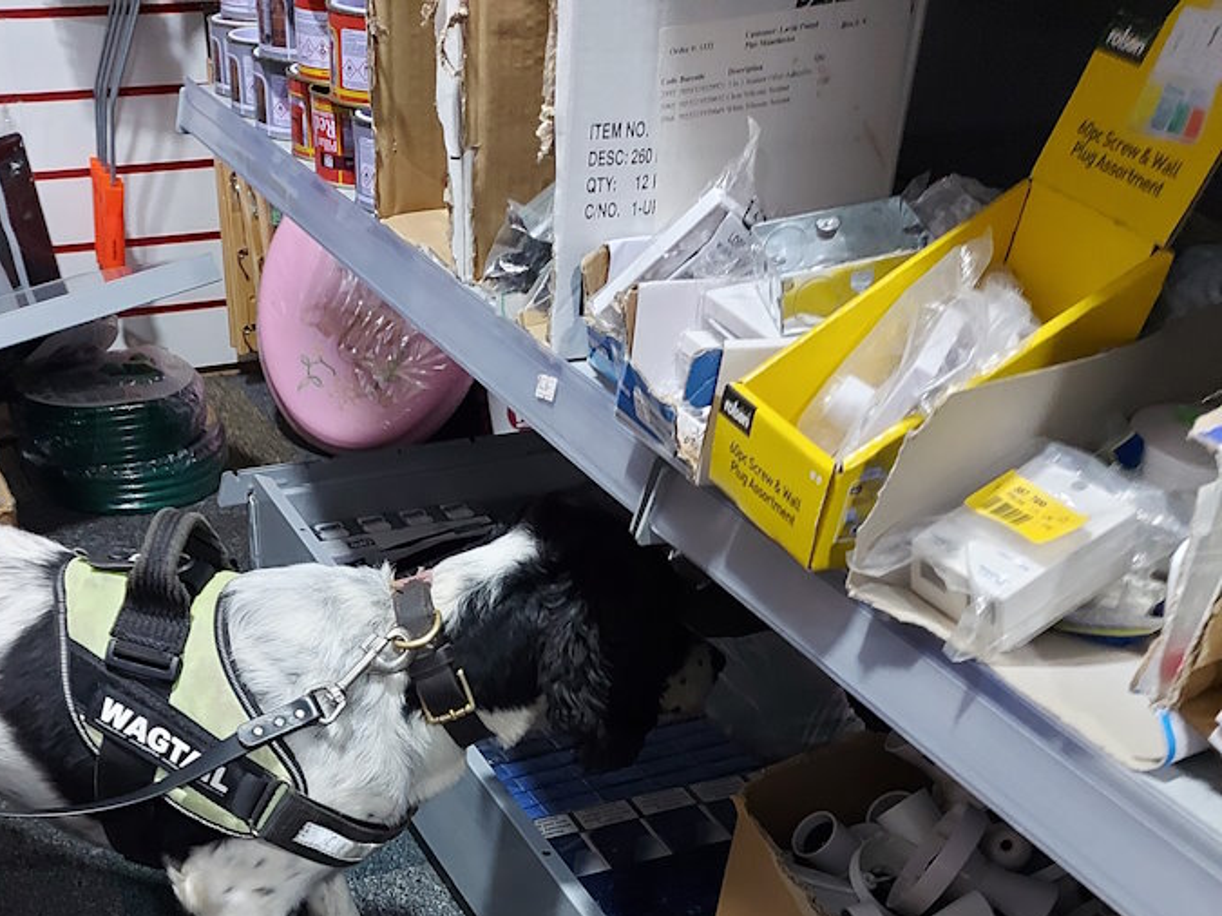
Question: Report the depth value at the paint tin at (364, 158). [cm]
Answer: 147.2 cm

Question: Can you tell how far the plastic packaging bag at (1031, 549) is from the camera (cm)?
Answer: 89.4 cm

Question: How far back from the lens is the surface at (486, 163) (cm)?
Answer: 124.0 cm

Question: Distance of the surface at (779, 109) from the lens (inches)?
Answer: 44.2 in

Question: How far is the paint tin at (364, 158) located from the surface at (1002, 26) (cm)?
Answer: 55.9 cm

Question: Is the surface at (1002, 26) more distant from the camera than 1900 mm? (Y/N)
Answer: N

